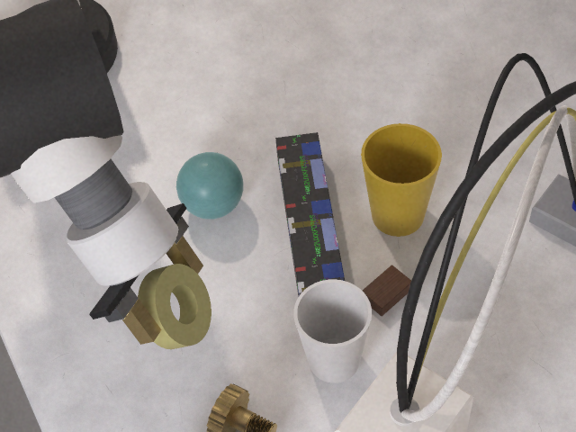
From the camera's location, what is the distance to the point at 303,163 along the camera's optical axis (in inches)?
41.93

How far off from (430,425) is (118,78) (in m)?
0.568

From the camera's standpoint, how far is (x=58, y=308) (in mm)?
1023

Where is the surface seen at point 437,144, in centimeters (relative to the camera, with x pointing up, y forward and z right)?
(6.6, 99.2, 13.9)

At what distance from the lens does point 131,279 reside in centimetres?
80.5

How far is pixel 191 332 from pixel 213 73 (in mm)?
429

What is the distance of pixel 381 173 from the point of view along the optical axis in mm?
1047

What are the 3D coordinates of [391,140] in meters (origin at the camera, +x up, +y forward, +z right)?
(0.072, 1.021, 0.098)

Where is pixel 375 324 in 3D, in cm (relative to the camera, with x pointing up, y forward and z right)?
(-10.1, 99.5, 8.2)

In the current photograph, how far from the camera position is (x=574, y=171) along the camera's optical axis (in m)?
1.002

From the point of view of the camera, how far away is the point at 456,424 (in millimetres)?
845

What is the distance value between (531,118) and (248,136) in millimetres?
488

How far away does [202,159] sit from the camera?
103.6 centimetres

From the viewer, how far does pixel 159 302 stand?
82.3 cm

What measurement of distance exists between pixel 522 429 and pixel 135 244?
0.382 m

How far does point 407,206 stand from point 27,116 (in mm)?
404

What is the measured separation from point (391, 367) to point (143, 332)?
0.204m

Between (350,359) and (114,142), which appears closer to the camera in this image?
(114,142)

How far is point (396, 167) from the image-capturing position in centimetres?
104.9

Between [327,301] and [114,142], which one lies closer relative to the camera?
[114,142]
